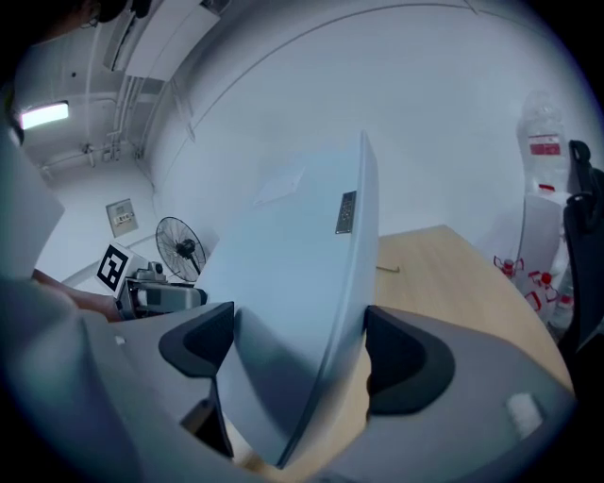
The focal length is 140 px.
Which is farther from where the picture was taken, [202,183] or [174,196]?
[174,196]

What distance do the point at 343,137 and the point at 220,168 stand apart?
0.964m

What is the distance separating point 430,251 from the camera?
0.437 meters

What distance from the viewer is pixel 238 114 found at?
78.8 cm

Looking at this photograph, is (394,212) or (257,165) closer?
(394,212)

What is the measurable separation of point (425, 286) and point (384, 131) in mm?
689

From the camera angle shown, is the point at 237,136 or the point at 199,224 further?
the point at 199,224

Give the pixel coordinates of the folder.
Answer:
(293, 284)

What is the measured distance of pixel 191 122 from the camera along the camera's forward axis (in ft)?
3.204

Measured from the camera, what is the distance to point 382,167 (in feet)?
1.985

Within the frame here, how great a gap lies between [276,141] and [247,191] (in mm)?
404

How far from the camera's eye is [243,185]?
98.7 cm

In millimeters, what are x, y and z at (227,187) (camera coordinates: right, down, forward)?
(-584, -413, 1062)

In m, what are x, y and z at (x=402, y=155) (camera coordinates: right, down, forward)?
(0.495, -0.398, 0.542)

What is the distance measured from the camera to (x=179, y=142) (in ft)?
3.714

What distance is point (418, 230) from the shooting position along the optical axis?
24.21 inches

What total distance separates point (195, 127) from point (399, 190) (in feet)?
5.706

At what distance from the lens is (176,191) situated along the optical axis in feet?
4.738
